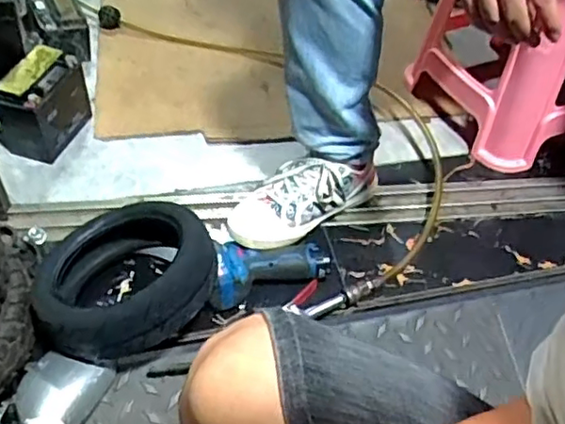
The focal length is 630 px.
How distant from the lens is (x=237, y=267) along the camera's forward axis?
0.871 m

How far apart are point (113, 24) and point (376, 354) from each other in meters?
1.050

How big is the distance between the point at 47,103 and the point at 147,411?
513 mm

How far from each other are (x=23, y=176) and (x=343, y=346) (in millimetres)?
767

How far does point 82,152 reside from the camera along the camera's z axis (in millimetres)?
1069

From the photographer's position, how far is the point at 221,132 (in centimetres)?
116.3

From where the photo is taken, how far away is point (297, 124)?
2.985 ft

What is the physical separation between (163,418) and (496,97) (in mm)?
755

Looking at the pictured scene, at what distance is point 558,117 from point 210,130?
610mm

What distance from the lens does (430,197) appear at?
1040 millimetres

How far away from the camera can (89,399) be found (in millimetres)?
763

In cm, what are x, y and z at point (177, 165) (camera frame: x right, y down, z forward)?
(-17.4, -7.7, 105.4)

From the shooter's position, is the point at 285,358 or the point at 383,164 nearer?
the point at 285,358

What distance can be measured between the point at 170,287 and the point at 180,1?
823 mm

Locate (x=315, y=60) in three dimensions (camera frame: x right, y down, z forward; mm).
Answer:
(44, -197, 820)

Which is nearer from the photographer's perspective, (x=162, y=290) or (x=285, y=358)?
(x=285, y=358)

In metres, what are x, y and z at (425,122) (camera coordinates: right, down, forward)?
(0.268, -0.169, 1.174)

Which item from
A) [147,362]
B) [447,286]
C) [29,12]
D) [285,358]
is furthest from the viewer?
[29,12]

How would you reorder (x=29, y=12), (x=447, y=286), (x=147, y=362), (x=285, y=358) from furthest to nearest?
(x=29, y=12) → (x=447, y=286) → (x=147, y=362) → (x=285, y=358)

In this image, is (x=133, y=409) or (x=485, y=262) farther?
(x=485, y=262)

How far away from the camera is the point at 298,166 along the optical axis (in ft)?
3.056

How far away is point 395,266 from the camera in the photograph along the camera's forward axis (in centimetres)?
93.9

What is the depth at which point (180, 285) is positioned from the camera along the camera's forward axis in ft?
2.532
